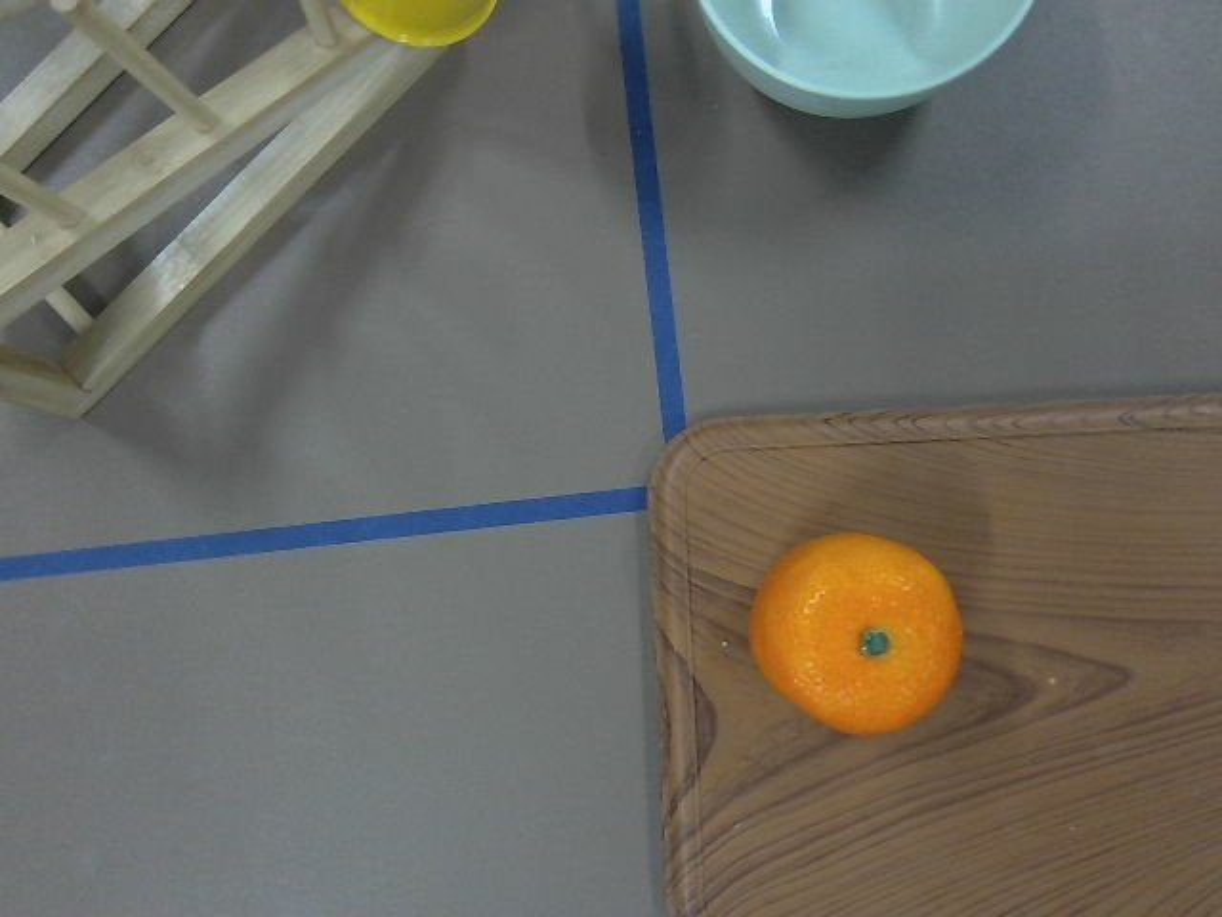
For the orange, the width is 70 mm.
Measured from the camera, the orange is 298 mm away.
